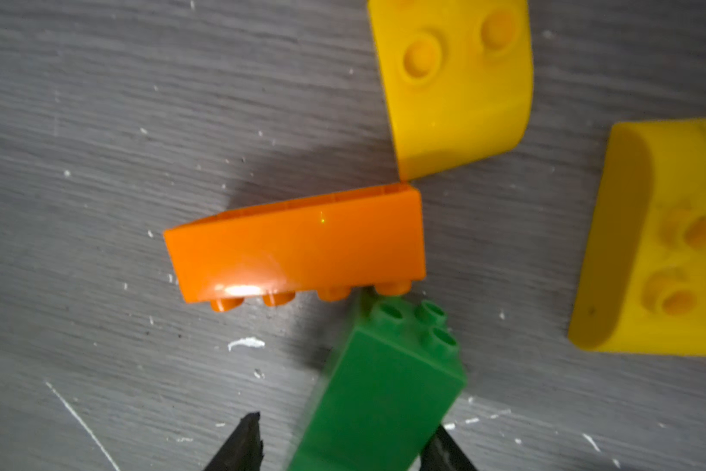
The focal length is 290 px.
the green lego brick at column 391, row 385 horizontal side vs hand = right
